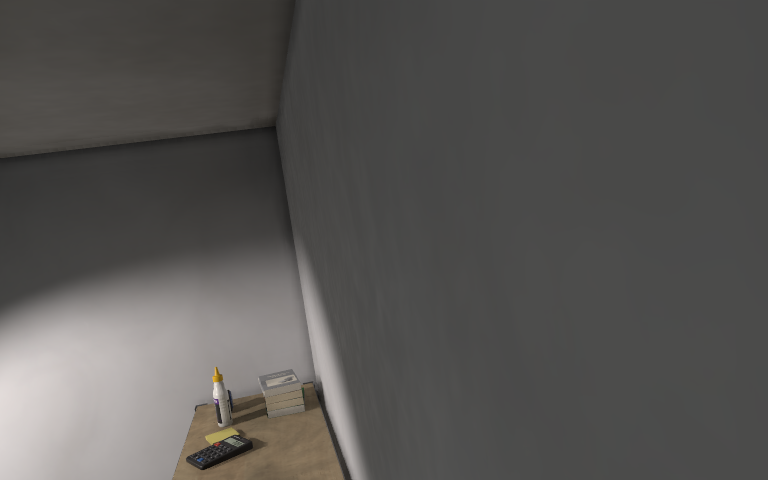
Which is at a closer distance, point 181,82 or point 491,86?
point 491,86

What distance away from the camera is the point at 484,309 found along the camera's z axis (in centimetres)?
30.6

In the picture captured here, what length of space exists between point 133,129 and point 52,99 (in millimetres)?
464

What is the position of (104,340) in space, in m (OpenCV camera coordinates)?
(-0.928, 0.334, 1.929)

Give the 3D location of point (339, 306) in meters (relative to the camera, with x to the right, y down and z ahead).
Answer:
(-0.074, 0.111, 0.973)

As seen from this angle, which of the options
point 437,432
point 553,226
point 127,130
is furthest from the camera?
point 127,130

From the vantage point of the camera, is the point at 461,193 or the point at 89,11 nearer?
the point at 461,193

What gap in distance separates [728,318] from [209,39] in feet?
3.349

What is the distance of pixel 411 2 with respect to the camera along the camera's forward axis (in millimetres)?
343

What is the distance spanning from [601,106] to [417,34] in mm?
188

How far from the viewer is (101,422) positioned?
6.346 feet

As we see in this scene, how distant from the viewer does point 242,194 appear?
2.010m

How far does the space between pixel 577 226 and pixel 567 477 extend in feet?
0.364

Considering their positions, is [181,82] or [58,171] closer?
[181,82]

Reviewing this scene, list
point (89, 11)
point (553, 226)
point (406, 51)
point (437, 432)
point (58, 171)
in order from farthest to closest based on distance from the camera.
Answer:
point (58, 171)
point (89, 11)
point (437, 432)
point (406, 51)
point (553, 226)

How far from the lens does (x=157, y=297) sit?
77.19 inches

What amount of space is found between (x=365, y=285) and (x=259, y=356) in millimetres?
1468

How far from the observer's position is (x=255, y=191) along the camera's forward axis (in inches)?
79.48

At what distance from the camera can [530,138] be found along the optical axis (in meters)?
0.226

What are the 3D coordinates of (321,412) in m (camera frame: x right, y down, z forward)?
(-0.184, 0.508, 1.711)

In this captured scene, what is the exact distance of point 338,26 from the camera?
58.1 centimetres

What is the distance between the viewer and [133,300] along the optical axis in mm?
1945

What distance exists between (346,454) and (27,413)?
3.999ft
